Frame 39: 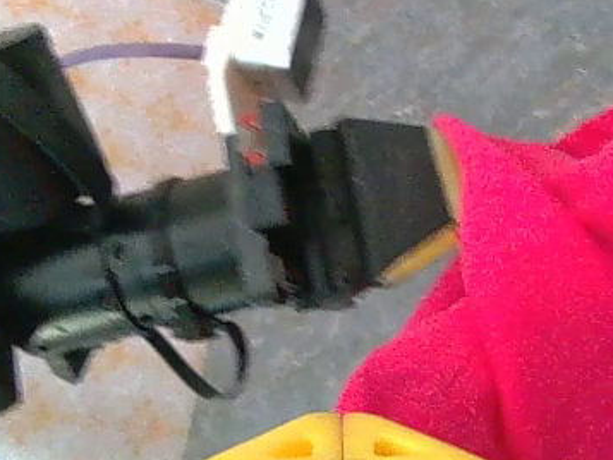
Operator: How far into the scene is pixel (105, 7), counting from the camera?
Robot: 77.6 centimetres
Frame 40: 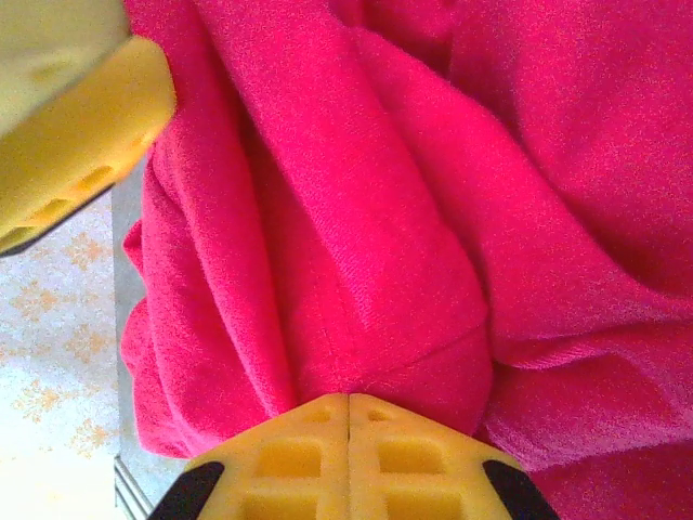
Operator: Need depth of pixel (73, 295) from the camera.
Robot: 62.9 centimetres
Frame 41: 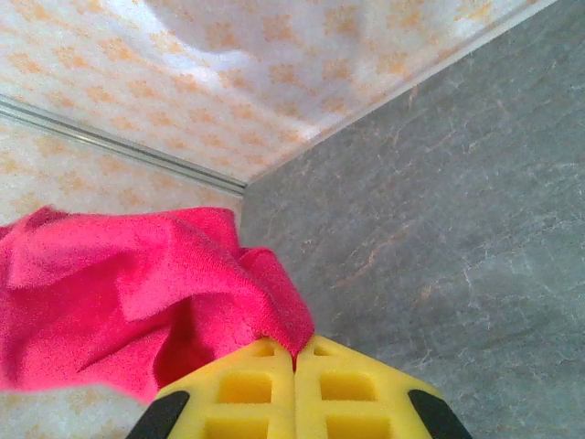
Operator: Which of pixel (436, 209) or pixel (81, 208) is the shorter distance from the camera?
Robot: pixel (436, 209)
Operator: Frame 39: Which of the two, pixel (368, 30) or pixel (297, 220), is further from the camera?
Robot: pixel (368, 30)
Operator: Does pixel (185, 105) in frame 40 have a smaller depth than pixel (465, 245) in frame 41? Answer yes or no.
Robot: yes
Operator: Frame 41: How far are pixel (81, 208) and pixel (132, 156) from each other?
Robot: 16.9 centimetres
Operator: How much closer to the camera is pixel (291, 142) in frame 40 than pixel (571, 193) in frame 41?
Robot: 27.9 centimetres
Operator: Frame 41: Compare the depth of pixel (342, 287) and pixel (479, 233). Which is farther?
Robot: pixel (342, 287)
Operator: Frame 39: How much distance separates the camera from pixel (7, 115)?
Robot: 22.1 centimetres
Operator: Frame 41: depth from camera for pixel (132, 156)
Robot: 86.0 centimetres
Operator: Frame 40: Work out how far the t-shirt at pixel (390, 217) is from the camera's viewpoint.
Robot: 9.1 centimetres
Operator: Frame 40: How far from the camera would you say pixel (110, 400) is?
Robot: 65.0 centimetres
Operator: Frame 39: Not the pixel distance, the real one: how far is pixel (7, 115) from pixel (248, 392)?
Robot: 47.5 centimetres
